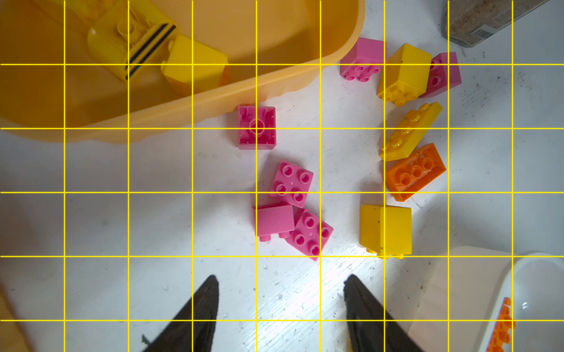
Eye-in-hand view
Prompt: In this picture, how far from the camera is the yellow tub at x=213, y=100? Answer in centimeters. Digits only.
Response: 12.2

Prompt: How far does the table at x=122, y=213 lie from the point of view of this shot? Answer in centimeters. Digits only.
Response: 16.4

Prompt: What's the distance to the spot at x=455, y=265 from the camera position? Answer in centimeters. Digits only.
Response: 19.4

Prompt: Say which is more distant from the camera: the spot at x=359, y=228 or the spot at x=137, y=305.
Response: spot at x=359, y=228

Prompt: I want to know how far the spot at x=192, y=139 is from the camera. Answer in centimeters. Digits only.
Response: 17.9

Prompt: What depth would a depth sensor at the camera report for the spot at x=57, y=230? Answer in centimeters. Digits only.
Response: 15.5

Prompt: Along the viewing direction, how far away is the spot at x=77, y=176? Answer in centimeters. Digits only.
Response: 16.0

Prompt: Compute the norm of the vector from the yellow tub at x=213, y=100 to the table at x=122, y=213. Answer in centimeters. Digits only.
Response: 12.3

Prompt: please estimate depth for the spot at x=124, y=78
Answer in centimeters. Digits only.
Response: 15.7

